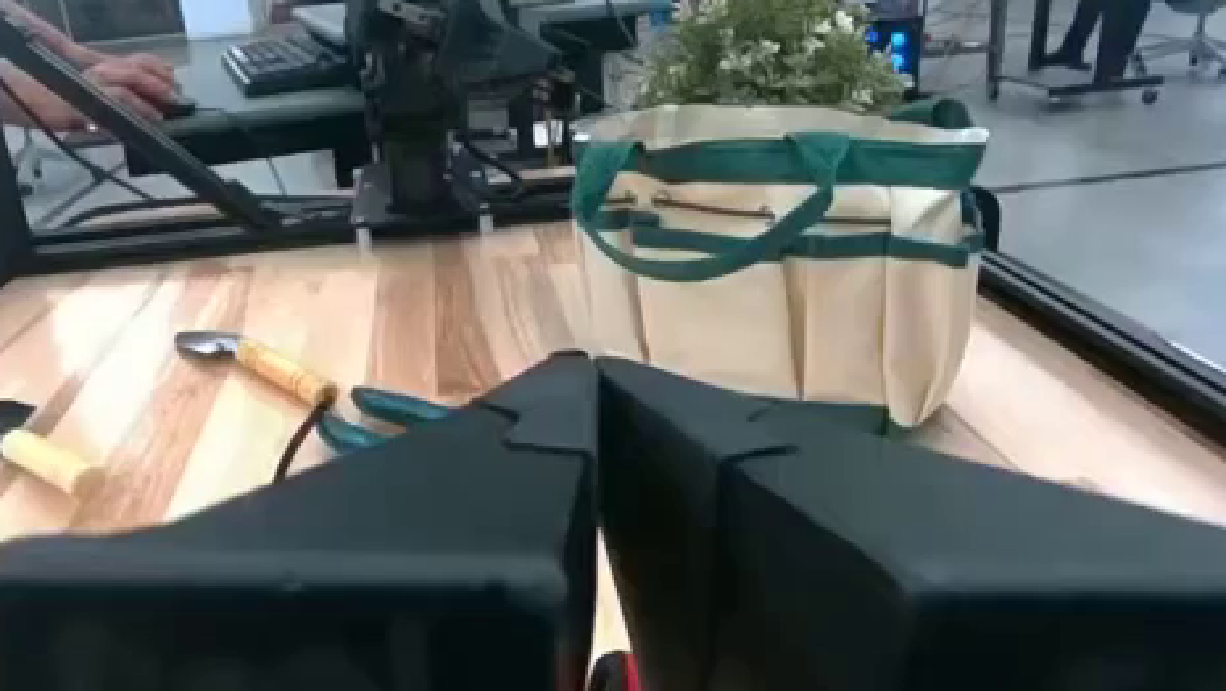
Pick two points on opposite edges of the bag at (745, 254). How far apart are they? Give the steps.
Actual span ≈ 18.0 cm
Endpoints: (581, 246), (976, 266)
Span in pixels = √((976 - 581)² + (266 - 246)²) = 396 px
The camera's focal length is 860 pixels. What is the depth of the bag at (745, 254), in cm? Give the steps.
Distance = focal length · actual span / span in pixels = 860 · 18.0 / 396 = 39.1 cm
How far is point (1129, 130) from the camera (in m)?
3.778
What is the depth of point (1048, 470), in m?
0.371
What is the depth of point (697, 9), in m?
0.582
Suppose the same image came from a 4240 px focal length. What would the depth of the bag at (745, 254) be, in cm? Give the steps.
Distance = focal length · actual span / span in pixels = 4240 · 18.0 / 396 = 192.7 cm
